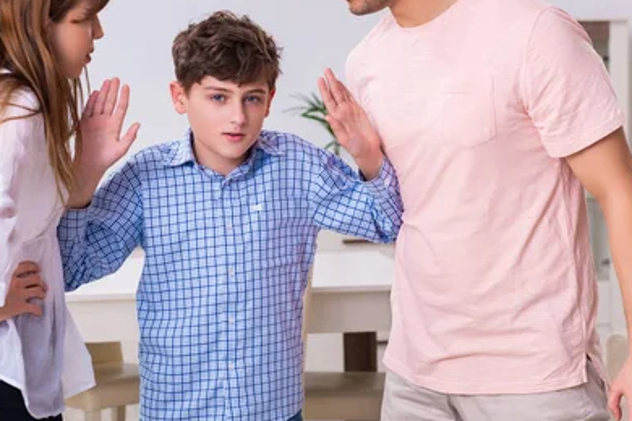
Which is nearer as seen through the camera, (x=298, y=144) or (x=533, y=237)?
(x=533, y=237)

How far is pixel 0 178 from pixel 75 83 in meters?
0.27

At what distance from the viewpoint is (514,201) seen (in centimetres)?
169

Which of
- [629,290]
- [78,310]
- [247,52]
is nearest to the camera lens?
[629,290]

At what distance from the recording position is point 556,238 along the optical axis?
1.70m

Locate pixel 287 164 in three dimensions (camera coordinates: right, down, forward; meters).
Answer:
(-0.05, -0.07, 2.00)

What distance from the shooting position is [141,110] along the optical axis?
5.28m

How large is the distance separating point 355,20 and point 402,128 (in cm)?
364

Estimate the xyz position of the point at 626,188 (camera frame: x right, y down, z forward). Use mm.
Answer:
(413, -29, 1638)

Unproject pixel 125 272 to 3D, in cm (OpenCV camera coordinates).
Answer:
(-54, 18, 350)

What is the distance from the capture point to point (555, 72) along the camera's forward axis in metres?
1.63

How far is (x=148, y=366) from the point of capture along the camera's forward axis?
197cm

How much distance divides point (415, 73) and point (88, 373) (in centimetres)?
65

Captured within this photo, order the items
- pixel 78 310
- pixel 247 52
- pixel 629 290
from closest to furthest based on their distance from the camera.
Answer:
pixel 629 290 < pixel 247 52 < pixel 78 310

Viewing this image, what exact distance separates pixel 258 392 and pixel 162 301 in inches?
8.2

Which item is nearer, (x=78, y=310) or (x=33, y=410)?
(x=33, y=410)

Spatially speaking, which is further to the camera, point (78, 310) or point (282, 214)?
point (78, 310)

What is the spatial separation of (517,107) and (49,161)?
0.65 meters

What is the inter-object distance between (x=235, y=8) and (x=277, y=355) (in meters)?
3.51

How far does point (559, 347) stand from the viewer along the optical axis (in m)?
1.67

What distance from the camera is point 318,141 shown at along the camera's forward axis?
532 cm

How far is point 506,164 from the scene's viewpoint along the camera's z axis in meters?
1.69

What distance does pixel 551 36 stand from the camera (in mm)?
1642
